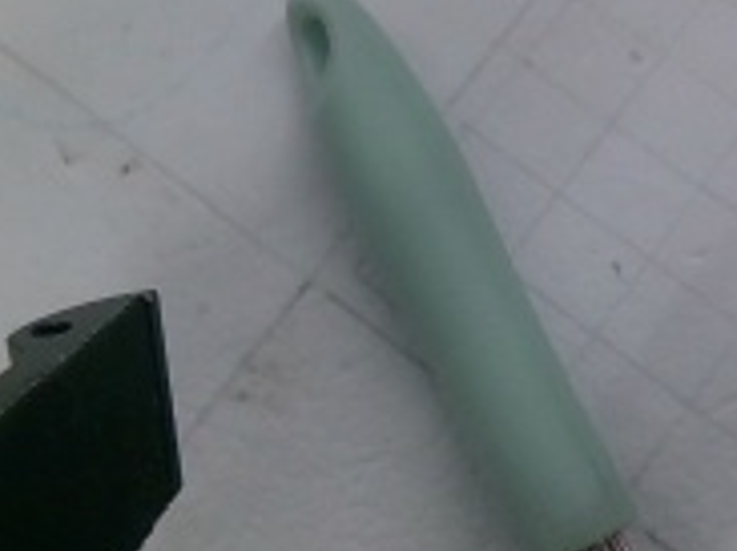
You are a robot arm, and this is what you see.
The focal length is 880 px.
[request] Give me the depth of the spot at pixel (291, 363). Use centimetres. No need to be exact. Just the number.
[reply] 18
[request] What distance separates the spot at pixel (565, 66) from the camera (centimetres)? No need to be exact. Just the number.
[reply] 19
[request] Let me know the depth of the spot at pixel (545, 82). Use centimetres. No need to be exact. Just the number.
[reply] 19
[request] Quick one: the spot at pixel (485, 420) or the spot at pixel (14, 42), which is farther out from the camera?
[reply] spot at pixel (14, 42)
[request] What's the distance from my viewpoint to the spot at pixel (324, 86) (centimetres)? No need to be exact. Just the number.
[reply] 18
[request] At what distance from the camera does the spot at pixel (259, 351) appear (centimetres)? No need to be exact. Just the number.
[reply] 18
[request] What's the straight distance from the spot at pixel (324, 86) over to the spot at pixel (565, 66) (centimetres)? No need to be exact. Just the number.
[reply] 5
